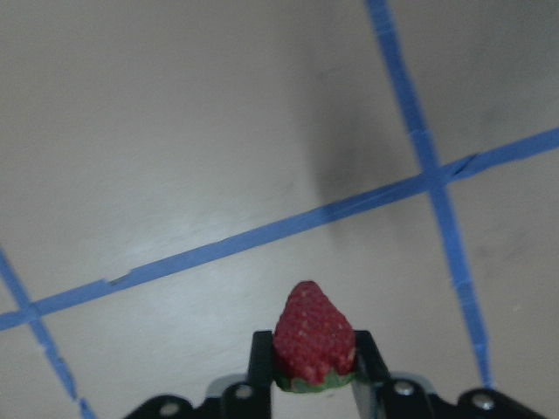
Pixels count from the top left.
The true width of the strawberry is 2.7cm.
